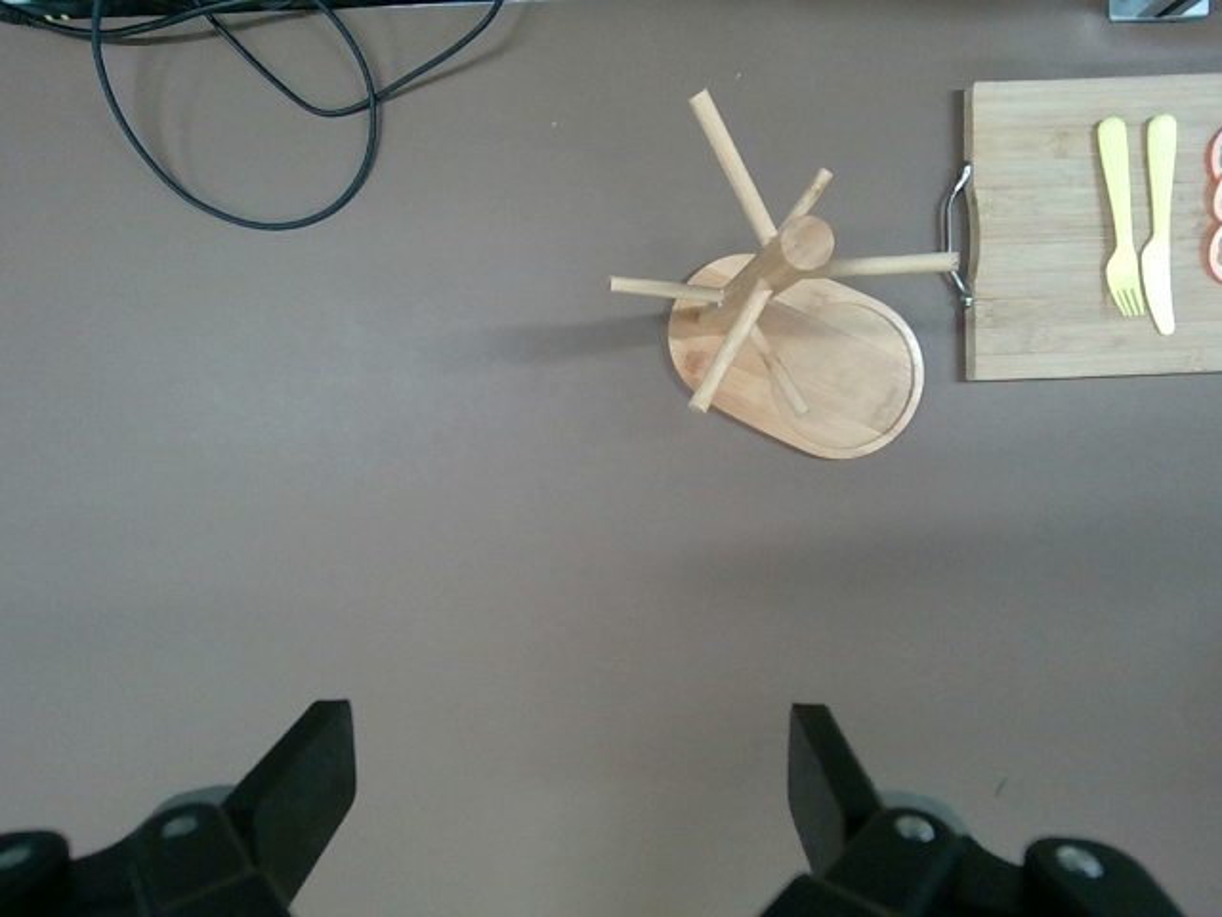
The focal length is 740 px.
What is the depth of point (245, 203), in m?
0.60
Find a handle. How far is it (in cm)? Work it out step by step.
Location: (1114, 134)
Opposite edges: (1110, 117), (1123, 246)
Apparent size = sqrt((1123 - 1110)^2 + (246 - 117)^2) = 130 px
Actual size: about 10.3 cm
Depth = focal length * actual size / apparent size = 740 * 10.3 / 130 = 58.6 cm
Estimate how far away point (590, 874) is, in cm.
64.9
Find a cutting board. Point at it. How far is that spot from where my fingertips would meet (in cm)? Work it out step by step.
Where the fingertips would meet: at (570, 746), depth: about 16.4 cm
Cutting board: at (1045, 319), depth: about 60.5 cm
Ahead = object depth - fingertip depth = 60.5 - 16.4 = 44.1 cm
Right of the fingertips: about 36.3 cm
Down from the fingertips: about -18.3 cm
Total distance = sqrt(ahead^2 + right^2 + down^2) = sqrt(44.1^2 + 36.3^2 + (-18.3)^2) = 60.0 cm
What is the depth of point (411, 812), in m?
0.64
